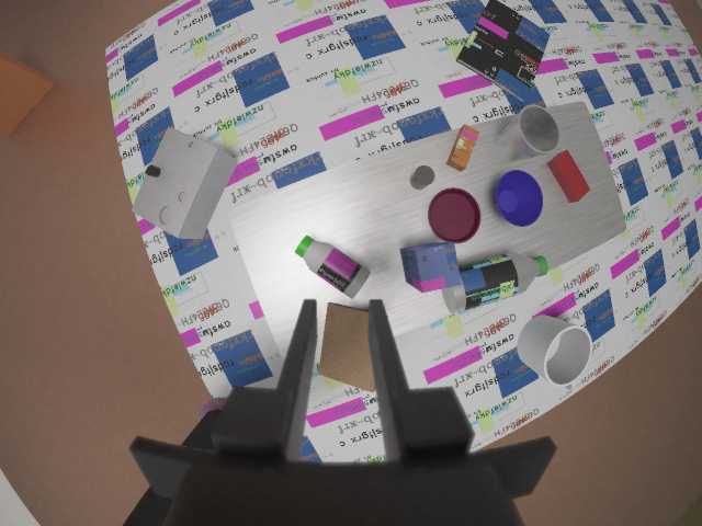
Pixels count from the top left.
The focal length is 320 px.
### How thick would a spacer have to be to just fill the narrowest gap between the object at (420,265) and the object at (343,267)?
About 1.9 in.

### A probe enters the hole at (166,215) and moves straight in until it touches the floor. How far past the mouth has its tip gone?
About 0.2 in.

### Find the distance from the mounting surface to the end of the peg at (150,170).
About 0.6 in.

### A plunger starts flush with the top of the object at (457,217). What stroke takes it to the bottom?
About 0.4 in.

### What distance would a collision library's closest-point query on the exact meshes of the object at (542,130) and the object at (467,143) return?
About 1.3 in.

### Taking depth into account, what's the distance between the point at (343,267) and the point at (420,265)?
About 4.2 in.

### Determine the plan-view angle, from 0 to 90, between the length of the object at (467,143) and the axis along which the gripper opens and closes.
About 66°.

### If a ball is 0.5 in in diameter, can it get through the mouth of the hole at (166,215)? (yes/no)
Yes.

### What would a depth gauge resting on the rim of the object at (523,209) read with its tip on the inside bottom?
About 1.5 in.

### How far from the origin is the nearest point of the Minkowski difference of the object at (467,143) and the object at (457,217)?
About 1.1 in.

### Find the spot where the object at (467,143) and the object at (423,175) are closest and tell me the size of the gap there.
About 1.4 in.

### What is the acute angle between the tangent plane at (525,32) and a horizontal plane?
About 0°.

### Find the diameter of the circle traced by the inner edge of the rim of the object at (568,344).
About 3.4 in.

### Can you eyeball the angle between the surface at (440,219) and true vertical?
About 90°.

